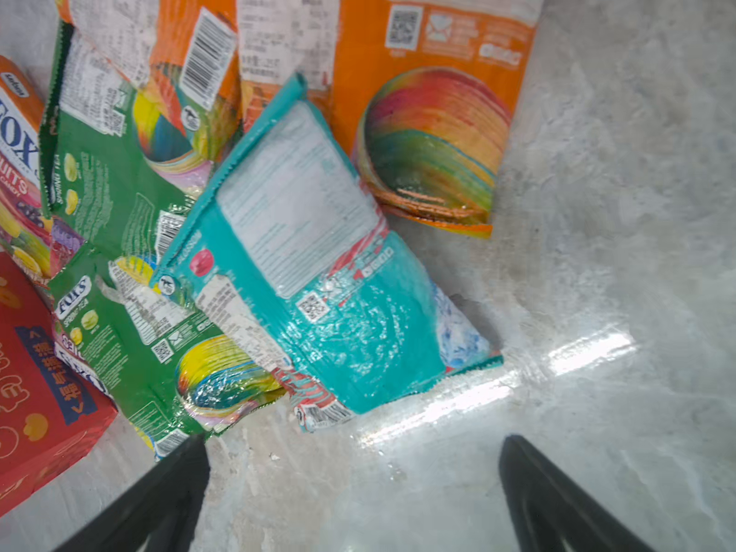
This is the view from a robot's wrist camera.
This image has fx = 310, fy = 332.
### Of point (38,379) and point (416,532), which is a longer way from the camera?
point (38,379)

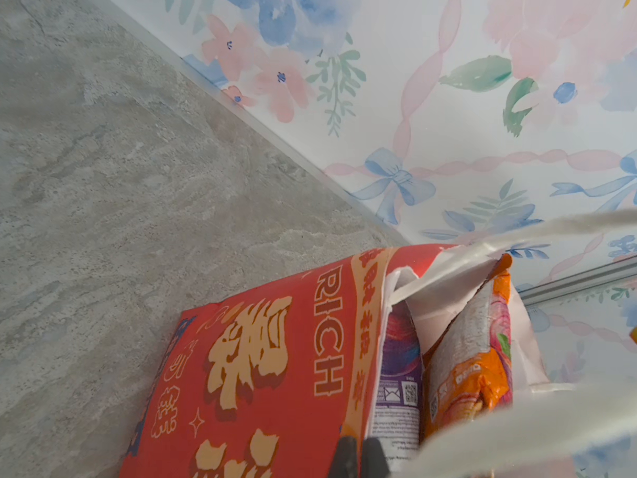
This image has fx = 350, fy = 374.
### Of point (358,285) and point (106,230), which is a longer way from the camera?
point (106,230)

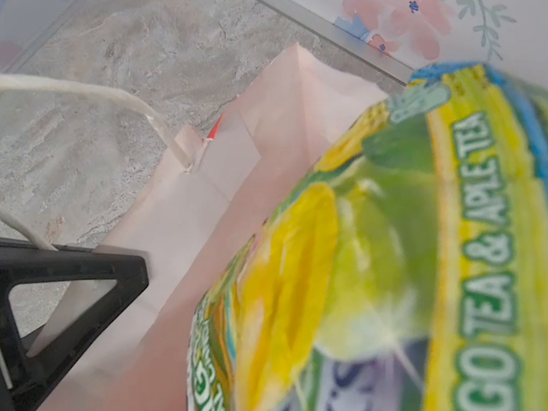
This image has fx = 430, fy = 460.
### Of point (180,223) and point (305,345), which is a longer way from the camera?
point (180,223)

